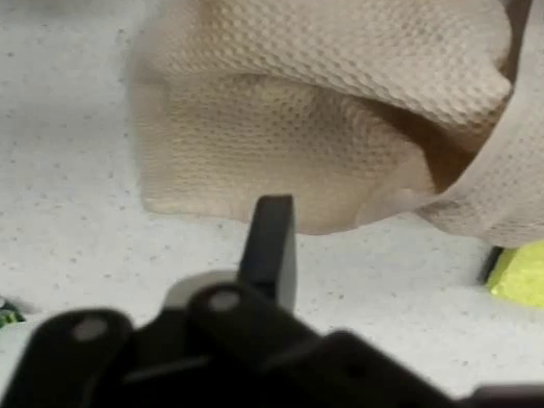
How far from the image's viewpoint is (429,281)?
43.0 cm

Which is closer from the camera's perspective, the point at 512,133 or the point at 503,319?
the point at 512,133

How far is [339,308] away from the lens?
44.5 centimetres

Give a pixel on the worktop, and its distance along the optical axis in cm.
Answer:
[48, 186], 41.2 cm

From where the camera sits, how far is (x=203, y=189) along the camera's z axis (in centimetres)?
39.5

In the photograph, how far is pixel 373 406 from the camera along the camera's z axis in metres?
0.087

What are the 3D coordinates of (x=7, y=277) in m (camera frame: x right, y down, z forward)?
(-0.145, 0.040, 0.446)

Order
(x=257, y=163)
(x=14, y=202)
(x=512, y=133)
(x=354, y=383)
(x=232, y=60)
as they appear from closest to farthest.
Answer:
(x=354, y=383), (x=512, y=133), (x=232, y=60), (x=257, y=163), (x=14, y=202)

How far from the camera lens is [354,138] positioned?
327 millimetres

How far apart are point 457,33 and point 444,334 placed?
0.711 feet

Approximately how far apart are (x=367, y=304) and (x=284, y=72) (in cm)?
17.9

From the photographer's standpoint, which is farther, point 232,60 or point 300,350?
point 232,60

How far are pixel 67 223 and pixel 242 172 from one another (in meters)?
0.107

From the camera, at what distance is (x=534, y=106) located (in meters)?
0.291

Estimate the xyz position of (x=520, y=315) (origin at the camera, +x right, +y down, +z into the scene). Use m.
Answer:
(0.145, 0.065, 0.438)

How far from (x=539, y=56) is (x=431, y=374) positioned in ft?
0.779

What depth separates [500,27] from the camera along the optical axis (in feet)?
0.972

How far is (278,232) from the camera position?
0.142m
